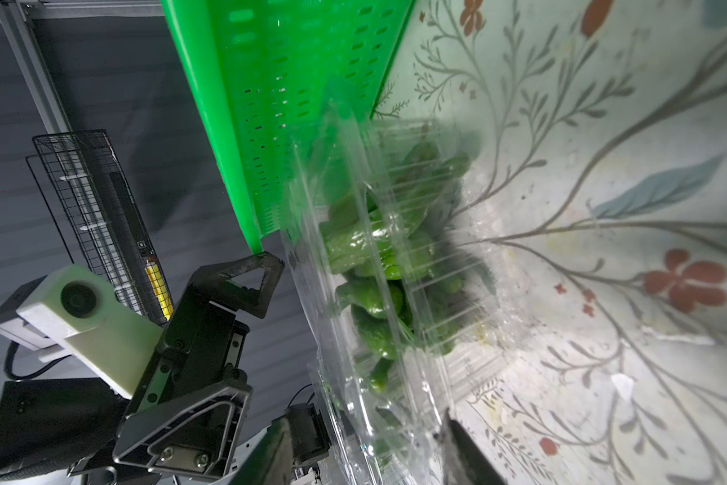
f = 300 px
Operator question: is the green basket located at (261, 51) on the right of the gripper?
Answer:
no
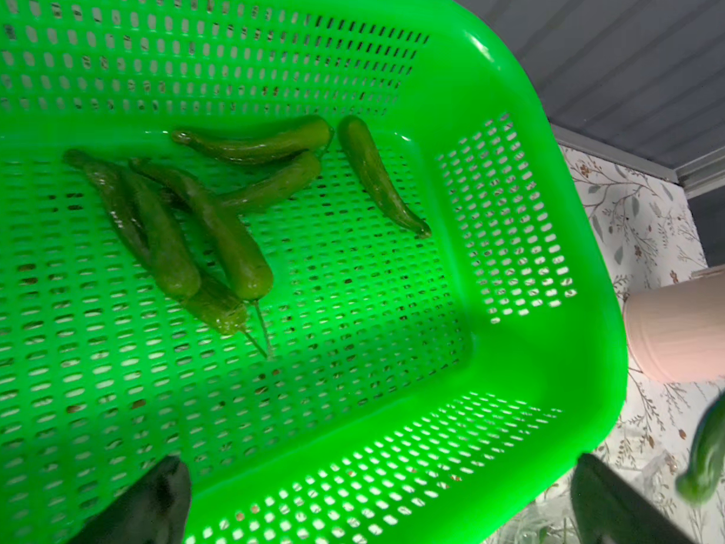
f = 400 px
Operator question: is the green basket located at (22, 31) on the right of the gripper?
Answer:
no
